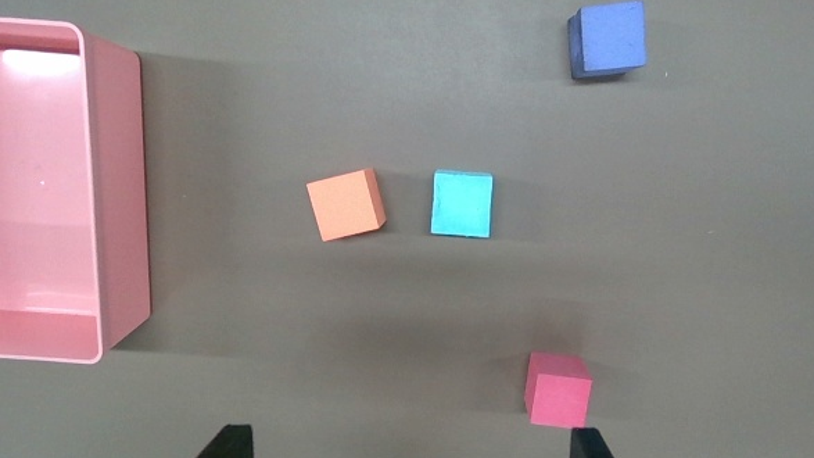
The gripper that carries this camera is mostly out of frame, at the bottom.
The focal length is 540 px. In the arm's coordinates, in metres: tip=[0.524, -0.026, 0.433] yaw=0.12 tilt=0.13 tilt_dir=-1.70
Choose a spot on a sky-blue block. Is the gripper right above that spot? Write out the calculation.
Sky-blue block: pixel (463, 194)
Spot straight below the gripper: (449, 218)
Gap right in the image ≈ 0.014 m
Gap up in the image ≈ 0.024 m
Image right, in the arm's axes = (cos(yaw), sin(yaw)) = (cos(0.12), sin(0.12)) = (0.993, 0.120)
Image up, in the arm's axes = (-sin(yaw), cos(yaw)) = (-0.120, 0.993)
Move = gap right × image right + gap up × image up = 0.014 × (0.993, 0.120) + 0.024 × (-0.120, 0.993) = (0.011, 0.026) m
New position = tip + move = (0.524, -0.026) + (0.011, 0.026) = (0.535, 0.000) m
Length of the move = √(0.011² + 0.026²) = 0.028 m
Lined up (within 0.02 m)? 0.028 ≥ 0.02, so no
